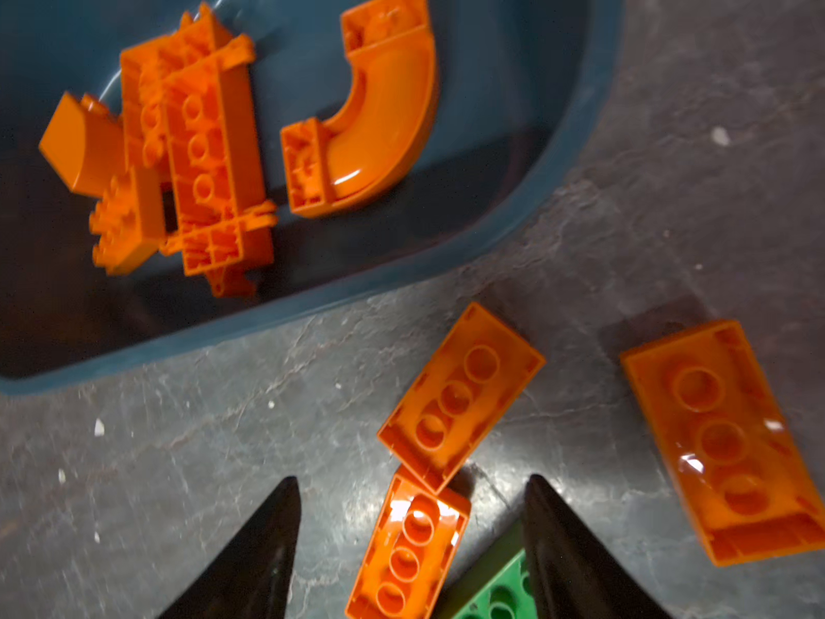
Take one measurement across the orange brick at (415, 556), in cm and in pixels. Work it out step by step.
Actual size ≈ 3.3 cm
Endpoints: (371, 540), (448, 569)
Size in pixels = √((448 − 371)² + (569 − 540)²) = 82 px
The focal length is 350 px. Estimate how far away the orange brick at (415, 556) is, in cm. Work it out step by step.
Depth = focal length × actual size / size in pixels = 350 × 3.3 / 82 = 14.1 cm
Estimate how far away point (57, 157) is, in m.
0.161
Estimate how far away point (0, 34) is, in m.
0.151
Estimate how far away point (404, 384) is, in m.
0.149
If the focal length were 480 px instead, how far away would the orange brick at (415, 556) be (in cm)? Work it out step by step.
Depth = focal length × actual size / size in pixels = 480 × 3.3 / 82 = 19.3 cm
